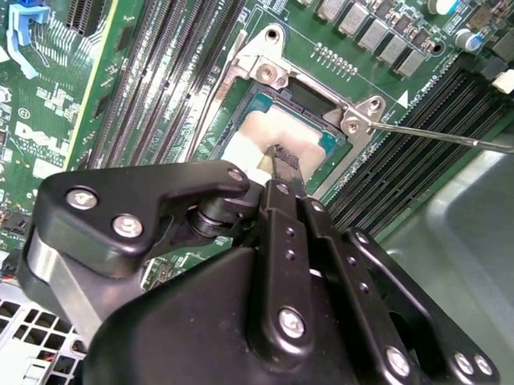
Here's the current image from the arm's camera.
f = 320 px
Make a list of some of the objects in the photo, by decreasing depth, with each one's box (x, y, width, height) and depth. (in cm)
- green motherboard: [0, 0, 514, 253]; 14.0 cm
- blue plastic clip: [6, 4, 45, 75]; 11.5 cm

